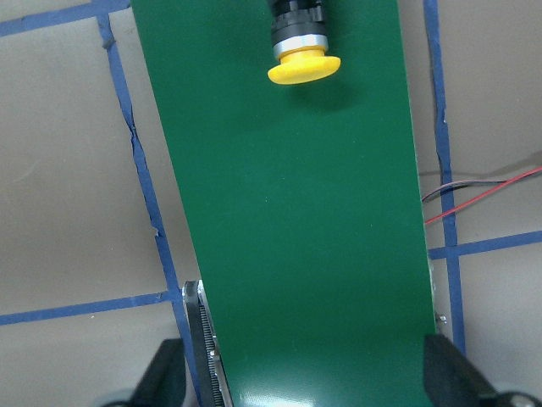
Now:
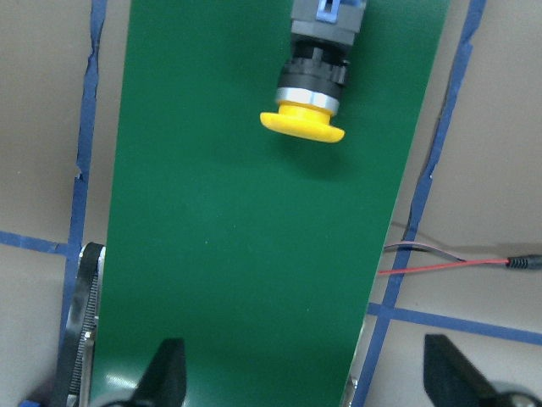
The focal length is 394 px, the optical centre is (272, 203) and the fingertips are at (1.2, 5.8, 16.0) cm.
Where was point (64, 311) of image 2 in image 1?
[186, 345]
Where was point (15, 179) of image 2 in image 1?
[111, 254]
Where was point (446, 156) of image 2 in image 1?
[451, 98]
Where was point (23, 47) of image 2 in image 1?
[80, 152]
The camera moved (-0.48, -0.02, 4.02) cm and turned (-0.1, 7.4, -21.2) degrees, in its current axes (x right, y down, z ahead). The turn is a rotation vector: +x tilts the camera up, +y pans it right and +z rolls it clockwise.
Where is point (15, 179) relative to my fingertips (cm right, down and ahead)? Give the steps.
In image 1: (111, 254)
Lens distortion: small
With the camera's turn undone = (111, 254) rotated by (0.1, -7.4, 21.2) degrees = (41, 181)
Shift in x = 41 - 15 = 26 px
Pixels from centre = 41 - 272 = -231 px
Depth = (focal length * move right - pixels from centre * move ahead) / shift = (394 * (-0.48) - (-231) * 4.02) / 26 = (-189.12 - (-928.62)) / 26 = 739.5 / 26 = 28.4 cm
Right of the camera = (x - centre x) * depth / focal length = (15 - 272) * 28.4 / 394 = -18.5 cm
Down from the camera = (y - centre y) * depth / focal length = (179 - 203) * 28.4 / 394 = -1.7 cm
Offset = (right, down, depth) - fingertips = (-18.5, -1.7, 28.4) - (1.2, 5.8, 16.0) = (-19.7, -7.5, 12.4) cm
Would closing now pinch that exact spot? no
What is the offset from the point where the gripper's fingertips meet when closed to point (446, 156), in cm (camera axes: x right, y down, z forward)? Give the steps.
In image 1: (451, 98)
Lens distortion: small
With the camera's turn undone = (451, 98) rotated by (0.1, -7.4, 21.2) degrees = (418, 162)
Shift in x = 418 - 446 = -28 px
Pixels from centre = 418 - 272 = 146 px
Depth = (focal length * move right - pixels from centre * move ahead) / shift = (394 * (-0.48) - 146 * 4.02) / (-28) = (-189.12 - 586.92) / (-28) = -776.04 / (-28) = 27.7 cm
Right of the camera = (x - centre x) * depth / focal length = (446 - 272) * 27.7 / 394 = 12.2 cm
Down from the camera = (y - centre y) * depth / focal length = (156 - 203) * 27.7 / 394 = -3.3 cm
Offset = (right, down, depth) - fingertips = (12.2, -3.3, 27.7) - (1.2, 5.8, 16.0) = (11.0, -9.1, 11.7) cm
Would closing now pinch that exact spot? no
